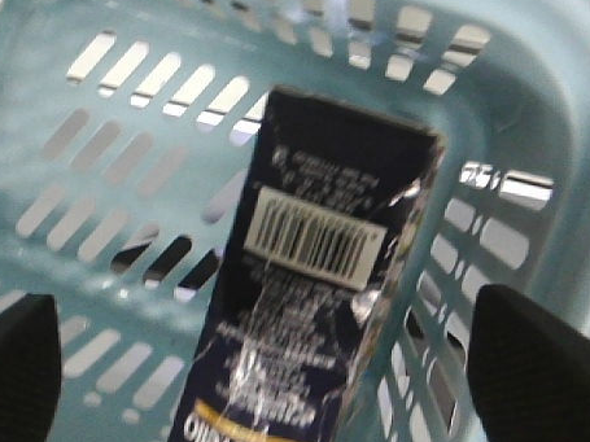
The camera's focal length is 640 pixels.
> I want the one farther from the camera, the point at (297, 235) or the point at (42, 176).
the point at (42, 176)
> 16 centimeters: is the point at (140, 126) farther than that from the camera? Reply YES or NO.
YES
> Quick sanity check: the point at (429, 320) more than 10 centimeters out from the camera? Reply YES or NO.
YES
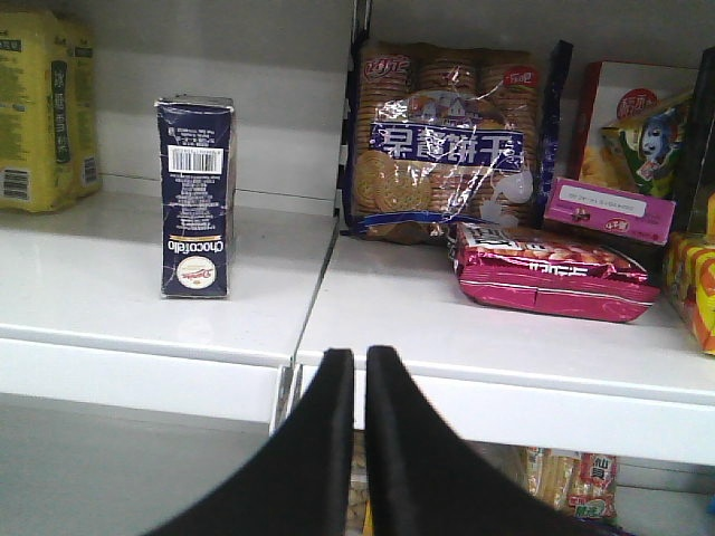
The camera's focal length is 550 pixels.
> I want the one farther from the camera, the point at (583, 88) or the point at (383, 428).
the point at (583, 88)
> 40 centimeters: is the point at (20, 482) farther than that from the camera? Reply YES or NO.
YES
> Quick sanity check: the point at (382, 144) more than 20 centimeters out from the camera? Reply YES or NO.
YES
